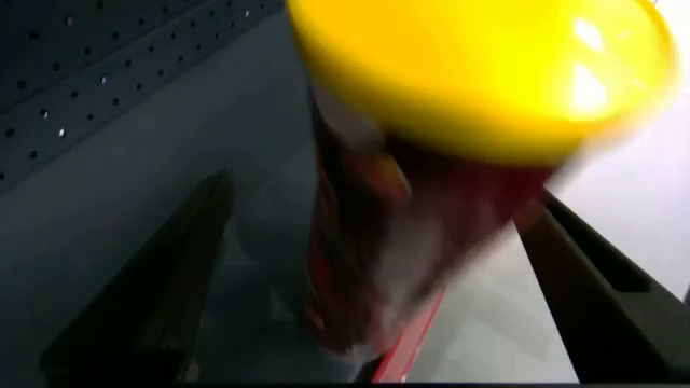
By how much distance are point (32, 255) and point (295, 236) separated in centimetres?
18.3

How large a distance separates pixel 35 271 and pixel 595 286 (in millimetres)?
314

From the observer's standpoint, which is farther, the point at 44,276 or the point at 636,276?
the point at 44,276

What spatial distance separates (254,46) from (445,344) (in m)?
0.35

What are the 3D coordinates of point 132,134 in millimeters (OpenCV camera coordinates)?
(-188, -58, 309)

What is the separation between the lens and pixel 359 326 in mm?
155

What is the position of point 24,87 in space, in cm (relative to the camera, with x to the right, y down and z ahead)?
(-23.4, -8.1, 25.4)

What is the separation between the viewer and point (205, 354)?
219mm

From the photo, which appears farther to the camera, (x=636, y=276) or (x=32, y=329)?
(x=32, y=329)

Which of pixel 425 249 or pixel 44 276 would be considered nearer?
pixel 425 249

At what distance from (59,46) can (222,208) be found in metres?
0.26

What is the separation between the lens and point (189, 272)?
8.7 cm

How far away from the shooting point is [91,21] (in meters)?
0.27

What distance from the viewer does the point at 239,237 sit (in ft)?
0.85

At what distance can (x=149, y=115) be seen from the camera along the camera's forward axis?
322 millimetres

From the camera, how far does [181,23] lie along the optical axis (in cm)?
33.5

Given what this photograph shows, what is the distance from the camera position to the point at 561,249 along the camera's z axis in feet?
0.31

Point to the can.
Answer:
(430,217)
